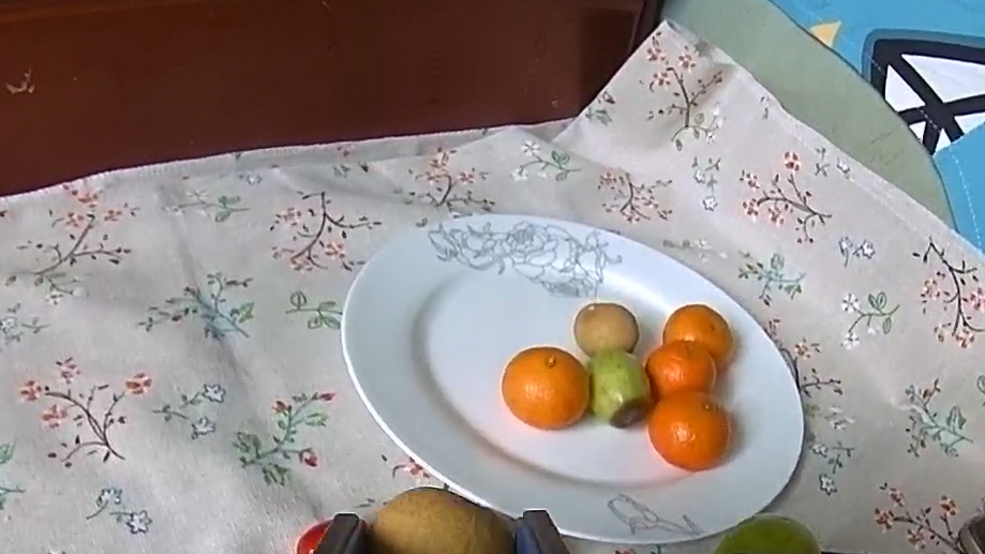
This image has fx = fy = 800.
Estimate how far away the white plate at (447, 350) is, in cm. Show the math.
True span ≈ 20.3 cm
Edge pixels: (347, 294), (801, 463)
Span in the image = √((801 - 347)² + (463 - 294)²) = 484 px
Distance from the camera = focal length · true span / span in the image = 800 · 20.3 / 484 = 33.6 cm
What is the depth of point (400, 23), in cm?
40.9
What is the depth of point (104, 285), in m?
0.33
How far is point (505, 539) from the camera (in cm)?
14.4
